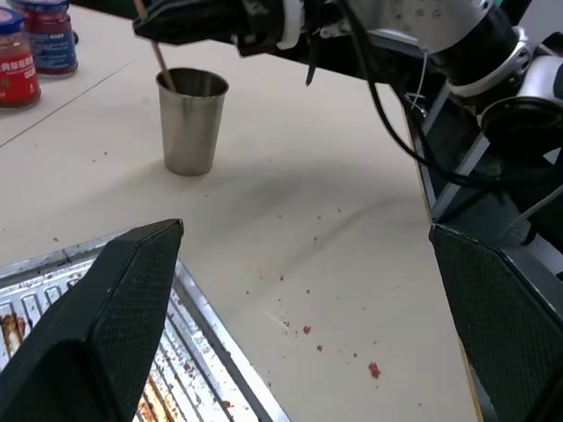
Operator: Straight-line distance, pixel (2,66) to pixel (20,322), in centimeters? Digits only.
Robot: 28.3
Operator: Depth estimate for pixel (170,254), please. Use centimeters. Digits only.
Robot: 9.3
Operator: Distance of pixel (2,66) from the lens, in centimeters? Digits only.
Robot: 35.1
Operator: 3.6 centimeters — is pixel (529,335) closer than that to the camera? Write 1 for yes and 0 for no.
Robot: 0
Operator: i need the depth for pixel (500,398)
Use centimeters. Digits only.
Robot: 7.1
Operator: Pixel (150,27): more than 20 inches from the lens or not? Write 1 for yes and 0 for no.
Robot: 0
